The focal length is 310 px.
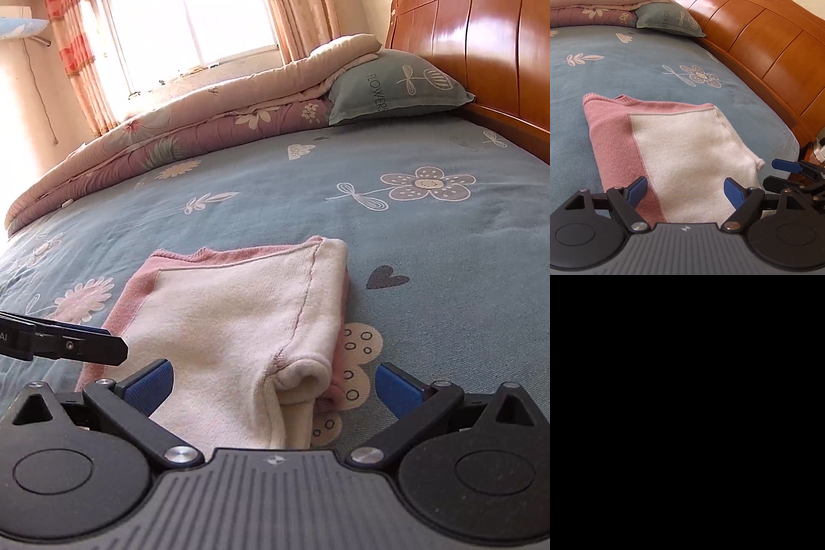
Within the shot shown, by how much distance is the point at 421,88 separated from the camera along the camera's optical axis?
0.701m

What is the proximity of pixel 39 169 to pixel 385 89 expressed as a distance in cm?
251.8

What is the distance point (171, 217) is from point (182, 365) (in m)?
0.431

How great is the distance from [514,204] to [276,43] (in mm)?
2425

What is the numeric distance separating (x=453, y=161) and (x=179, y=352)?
1.825 feet

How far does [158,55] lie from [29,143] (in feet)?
4.293

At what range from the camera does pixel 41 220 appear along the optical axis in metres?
1.080

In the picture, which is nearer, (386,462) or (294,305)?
(386,462)

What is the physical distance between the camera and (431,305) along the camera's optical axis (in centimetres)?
25.1

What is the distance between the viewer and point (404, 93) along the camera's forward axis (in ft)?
2.349

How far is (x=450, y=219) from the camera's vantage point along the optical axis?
34.6 centimetres

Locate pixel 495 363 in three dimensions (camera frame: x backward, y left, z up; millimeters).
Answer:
(-186, -164, -63)

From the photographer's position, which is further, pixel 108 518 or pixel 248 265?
pixel 248 265

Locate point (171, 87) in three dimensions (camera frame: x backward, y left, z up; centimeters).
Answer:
(-220.1, 85.5, 157.3)

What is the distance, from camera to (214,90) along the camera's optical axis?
2.973ft

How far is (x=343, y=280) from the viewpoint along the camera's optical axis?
242 mm

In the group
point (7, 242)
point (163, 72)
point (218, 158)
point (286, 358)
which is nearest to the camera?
point (286, 358)

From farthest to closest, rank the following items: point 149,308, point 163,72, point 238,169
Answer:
point 163,72 > point 238,169 > point 149,308

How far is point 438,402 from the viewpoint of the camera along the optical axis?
7.4cm

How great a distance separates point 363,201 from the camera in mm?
440

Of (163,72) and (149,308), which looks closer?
(149,308)

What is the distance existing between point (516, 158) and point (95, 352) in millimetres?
716

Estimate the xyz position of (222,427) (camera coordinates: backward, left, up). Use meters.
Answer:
(-0.166, 0.030, -0.088)
